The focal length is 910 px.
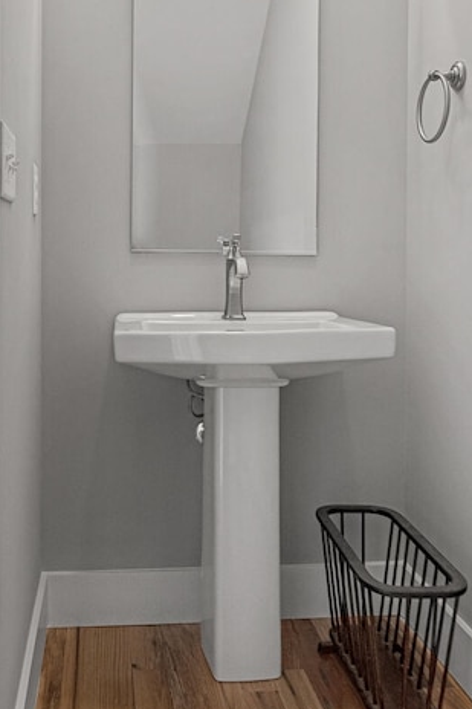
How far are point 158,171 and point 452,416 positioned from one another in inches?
34.8

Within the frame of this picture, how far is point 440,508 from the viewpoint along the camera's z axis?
2.16m

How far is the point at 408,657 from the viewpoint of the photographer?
7.19 feet

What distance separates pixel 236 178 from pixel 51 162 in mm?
455

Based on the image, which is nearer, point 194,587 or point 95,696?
point 95,696

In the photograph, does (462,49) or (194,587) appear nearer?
(462,49)

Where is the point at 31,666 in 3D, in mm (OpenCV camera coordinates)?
(-388, 582, 1772)

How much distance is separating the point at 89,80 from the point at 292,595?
1.36m

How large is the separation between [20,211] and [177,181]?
2.36 feet

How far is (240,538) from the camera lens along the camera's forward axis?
6.52ft

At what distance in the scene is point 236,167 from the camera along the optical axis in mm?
2216

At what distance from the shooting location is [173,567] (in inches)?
90.5

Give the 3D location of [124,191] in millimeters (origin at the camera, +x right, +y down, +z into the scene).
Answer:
(-271, -397, 2168)

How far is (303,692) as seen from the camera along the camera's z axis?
198 centimetres

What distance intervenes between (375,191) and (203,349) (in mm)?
778

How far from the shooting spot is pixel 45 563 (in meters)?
2.23

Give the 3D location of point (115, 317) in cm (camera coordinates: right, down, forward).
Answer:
(-29, -9, 220)

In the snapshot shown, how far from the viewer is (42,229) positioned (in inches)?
83.4

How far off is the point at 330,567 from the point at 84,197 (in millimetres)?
1034

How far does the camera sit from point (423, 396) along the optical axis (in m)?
2.24
